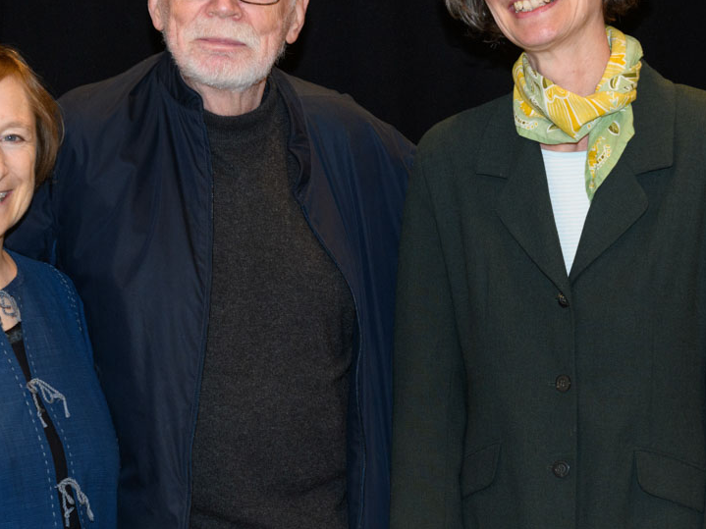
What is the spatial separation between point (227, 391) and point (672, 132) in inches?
32.0

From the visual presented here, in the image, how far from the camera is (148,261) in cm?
195

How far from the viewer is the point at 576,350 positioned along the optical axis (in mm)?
1786

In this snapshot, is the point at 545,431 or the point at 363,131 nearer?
the point at 545,431

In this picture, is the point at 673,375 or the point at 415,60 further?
the point at 415,60

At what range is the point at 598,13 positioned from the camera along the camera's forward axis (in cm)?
194

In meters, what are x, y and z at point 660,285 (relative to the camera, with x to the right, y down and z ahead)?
(0.45, 0.03, 1.77)

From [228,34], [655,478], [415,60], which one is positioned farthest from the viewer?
[415,60]

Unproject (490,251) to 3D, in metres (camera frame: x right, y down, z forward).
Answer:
(0.21, -0.02, 1.86)

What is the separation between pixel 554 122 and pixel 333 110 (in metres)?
0.50

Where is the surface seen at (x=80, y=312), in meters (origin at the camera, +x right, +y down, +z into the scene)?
(-0.47, 0.08, 1.98)

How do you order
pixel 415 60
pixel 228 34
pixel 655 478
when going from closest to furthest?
pixel 655 478 < pixel 228 34 < pixel 415 60

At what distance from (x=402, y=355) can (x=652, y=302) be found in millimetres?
411

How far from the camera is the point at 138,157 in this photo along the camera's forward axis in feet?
6.67

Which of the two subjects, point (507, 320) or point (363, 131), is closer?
point (507, 320)

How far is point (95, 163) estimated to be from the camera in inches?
79.8

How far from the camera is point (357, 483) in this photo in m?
2.02

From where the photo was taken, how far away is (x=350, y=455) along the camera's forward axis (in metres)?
2.04

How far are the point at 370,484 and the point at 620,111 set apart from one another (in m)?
0.74

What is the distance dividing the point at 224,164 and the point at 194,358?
0.38 m

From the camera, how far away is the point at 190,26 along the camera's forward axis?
2.08 meters

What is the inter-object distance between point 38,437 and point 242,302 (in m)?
0.43

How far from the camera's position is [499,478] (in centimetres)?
184
